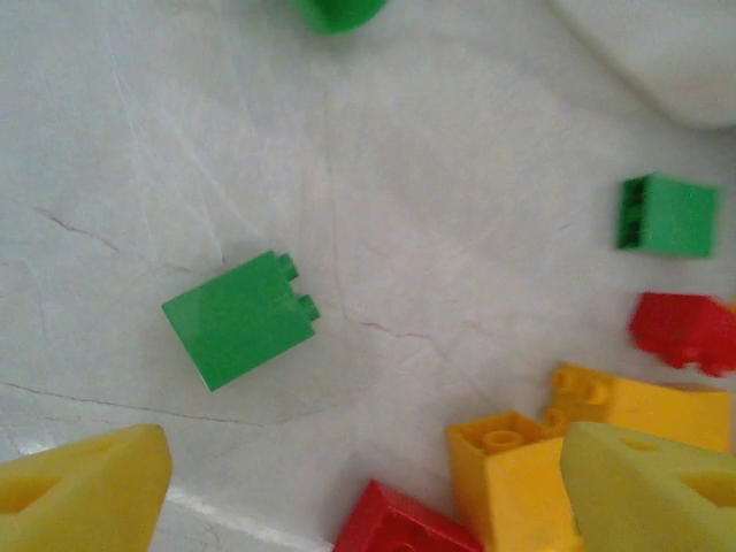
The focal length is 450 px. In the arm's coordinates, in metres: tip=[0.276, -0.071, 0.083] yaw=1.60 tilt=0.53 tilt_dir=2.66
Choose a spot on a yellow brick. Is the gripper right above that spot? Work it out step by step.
Yellow brick: at (691, 414)
Where the gripper would land: (307, 375)
Error right in the image: about 0.140 m
Error up in the image: about -0.018 m
Image right, in the arm's axes = (cos(yaw), sin(yaw)) = (cos(1.60), sin(1.60)) = (-0.029, 1.000)
Image up, in the arm's axes = (-sin(yaw), cos(yaw)) = (-1.000, -0.029)
Move = error right * image right + error up * image up = 0.140 * (-0.029, 1.000) + (-0.018) * (-1.000, -0.029) = (0.014, 0.141) m
New position = tip + move = (0.276, -0.071) + (0.014, 0.141) = (0.290, 0.070) m
Length of the move = sqrt(0.014^2 + 0.141^2) = 0.142 m
Lined up (within 0.02 m)? 0.142 >= 0.02, so no
